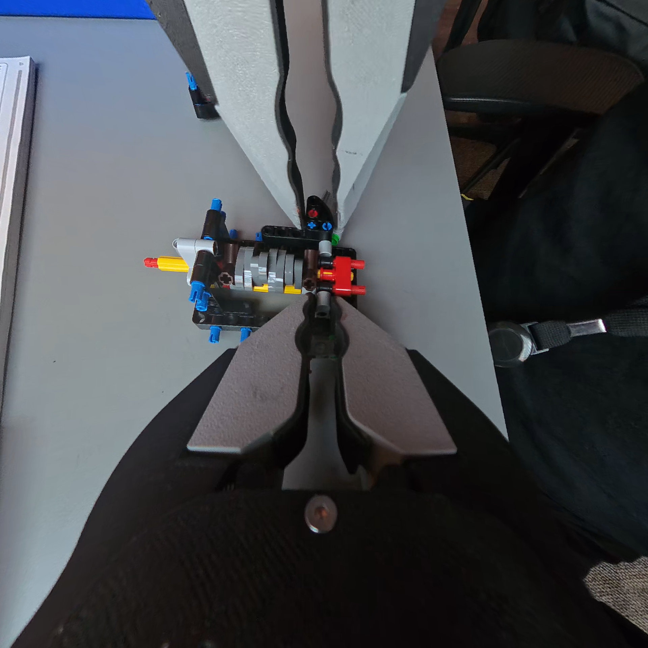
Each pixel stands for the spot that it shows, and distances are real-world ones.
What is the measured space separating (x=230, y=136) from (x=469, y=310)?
20.6 centimetres

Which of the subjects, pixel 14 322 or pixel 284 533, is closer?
pixel 284 533

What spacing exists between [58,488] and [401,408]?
0.160 m

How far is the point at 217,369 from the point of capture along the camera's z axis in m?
0.087

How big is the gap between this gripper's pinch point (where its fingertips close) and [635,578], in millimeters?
1280

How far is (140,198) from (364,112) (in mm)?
153

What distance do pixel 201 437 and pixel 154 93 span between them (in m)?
0.260

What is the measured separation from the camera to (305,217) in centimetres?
14.5

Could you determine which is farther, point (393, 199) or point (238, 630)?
point (393, 199)

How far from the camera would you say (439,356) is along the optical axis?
162 mm

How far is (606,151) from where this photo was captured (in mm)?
179

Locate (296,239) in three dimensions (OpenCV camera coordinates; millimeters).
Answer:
(-15, -46, 148)

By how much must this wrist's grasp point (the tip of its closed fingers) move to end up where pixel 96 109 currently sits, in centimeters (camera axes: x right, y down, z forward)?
(-16.1, -13.7, 4.0)

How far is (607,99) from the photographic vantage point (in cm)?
27.6

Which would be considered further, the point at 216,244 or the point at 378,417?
the point at 216,244

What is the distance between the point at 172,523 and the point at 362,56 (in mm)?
130

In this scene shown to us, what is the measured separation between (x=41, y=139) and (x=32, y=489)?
8.41 inches

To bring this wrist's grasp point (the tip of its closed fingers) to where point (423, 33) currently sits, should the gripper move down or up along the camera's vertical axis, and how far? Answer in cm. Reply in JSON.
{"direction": "up", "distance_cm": 7.1}

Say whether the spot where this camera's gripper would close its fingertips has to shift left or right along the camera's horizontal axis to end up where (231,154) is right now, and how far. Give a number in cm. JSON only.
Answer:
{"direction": "left", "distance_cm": 6.5}

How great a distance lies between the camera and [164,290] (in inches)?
6.22

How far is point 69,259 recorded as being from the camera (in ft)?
0.517

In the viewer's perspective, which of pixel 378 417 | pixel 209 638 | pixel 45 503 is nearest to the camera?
pixel 209 638

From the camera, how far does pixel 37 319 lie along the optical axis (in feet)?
0.479

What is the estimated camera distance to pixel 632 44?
56.5 cm

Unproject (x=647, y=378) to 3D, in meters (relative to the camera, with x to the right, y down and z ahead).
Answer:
(0.174, 0.029, 0.146)

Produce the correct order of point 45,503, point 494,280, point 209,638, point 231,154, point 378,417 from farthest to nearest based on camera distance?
point 494,280
point 231,154
point 45,503
point 378,417
point 209,638

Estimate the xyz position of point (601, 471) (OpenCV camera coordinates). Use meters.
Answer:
(0.172, 0.092, 0.169)
